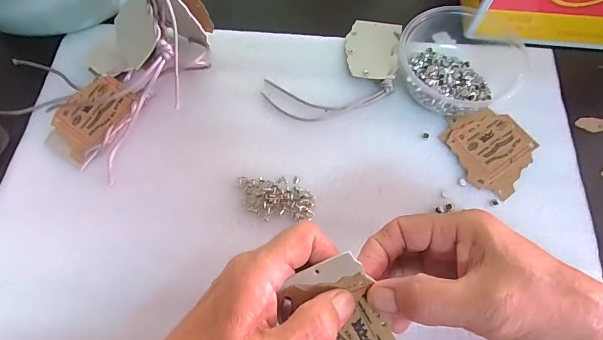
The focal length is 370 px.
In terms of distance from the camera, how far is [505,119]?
352 millimetres

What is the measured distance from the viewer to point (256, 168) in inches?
13.10

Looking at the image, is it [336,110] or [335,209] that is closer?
[335,209]

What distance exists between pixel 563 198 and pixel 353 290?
0.235m

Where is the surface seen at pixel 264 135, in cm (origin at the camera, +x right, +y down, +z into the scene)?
(-3.5, -3.2, 34.7)

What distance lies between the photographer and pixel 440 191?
1.070 feet

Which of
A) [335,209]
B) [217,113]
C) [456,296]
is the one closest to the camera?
[456,296]

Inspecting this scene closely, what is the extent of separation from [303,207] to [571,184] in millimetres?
241

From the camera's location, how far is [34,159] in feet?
1.098

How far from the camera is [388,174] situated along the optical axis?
0.332 m

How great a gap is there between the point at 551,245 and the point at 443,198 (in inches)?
3.76

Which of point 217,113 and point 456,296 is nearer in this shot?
point 456,296

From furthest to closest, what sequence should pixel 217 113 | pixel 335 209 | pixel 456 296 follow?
1. pixel 217 113
2. pixel 335 209
3. pixel 456 296

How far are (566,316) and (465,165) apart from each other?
0.181 metres

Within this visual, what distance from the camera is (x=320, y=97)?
0.366 m

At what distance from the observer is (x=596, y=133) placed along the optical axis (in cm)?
36.5

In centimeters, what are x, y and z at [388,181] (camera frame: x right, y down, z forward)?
(7.8, 1.0, 32.9)

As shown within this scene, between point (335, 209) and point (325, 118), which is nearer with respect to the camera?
point (335, 209)

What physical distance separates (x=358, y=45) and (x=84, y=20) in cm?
29.1

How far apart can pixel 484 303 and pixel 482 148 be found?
0.658ft

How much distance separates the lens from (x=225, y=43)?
38.7 cm

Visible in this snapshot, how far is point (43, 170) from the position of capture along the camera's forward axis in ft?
1.080

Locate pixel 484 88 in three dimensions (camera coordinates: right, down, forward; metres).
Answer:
(0.177, -0.079, 0.356)
